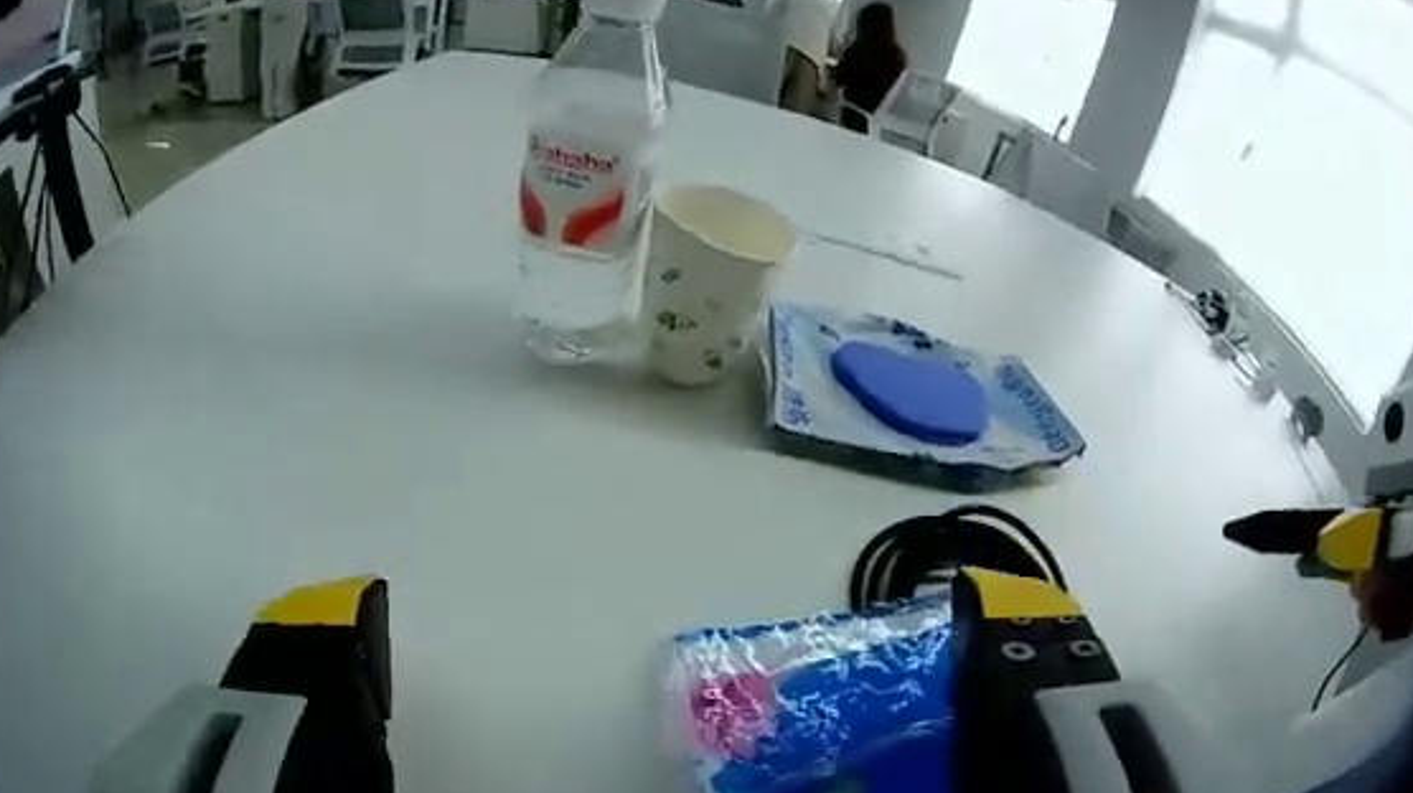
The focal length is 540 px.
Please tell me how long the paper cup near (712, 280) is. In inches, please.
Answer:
~4 inches
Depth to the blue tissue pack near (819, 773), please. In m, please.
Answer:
~0.11 metres
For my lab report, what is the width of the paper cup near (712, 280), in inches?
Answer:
~2 inches
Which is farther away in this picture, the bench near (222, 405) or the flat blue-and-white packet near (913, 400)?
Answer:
the flat blue-and-white packet
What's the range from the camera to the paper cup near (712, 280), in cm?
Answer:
~21 centimetres
